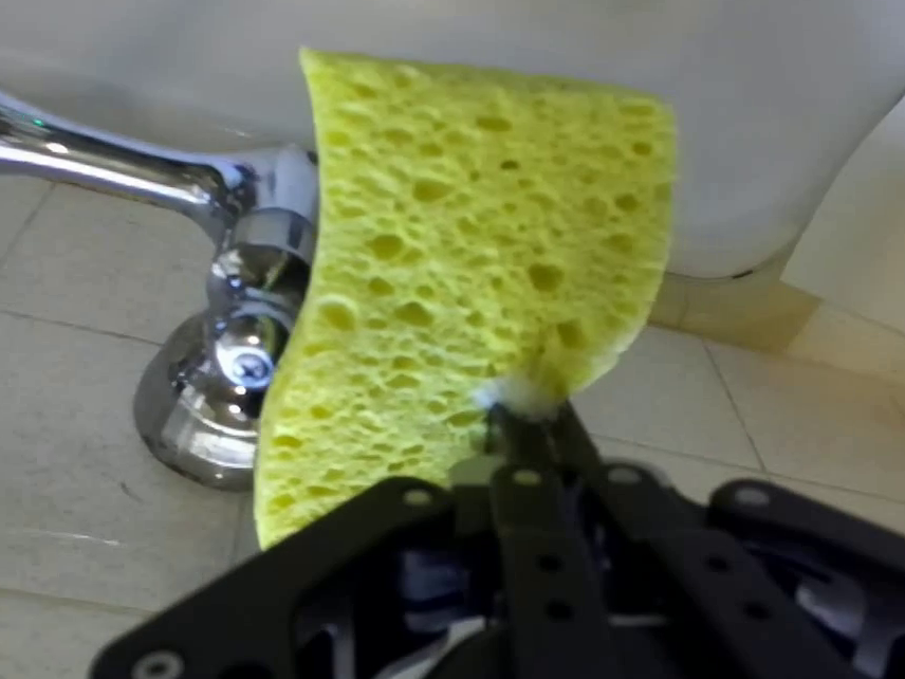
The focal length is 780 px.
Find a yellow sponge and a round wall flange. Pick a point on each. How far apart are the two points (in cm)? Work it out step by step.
Yellow sponge: pixel (485, 223), depth ≈ 13.7 cm
Round wall flange: pixel (200, 402), depth ≈ 25.2 cm
Gap across the image ≈ 8.6 cm
Depth gap = 25.2 − 13.7 = 11.5 cm
Distance = √(gap across the image² + depth gap²) = √(8.6² + 11.5²) = 14.4 cm
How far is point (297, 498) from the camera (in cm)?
15.4
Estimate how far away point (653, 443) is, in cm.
33.0
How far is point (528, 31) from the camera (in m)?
0.339
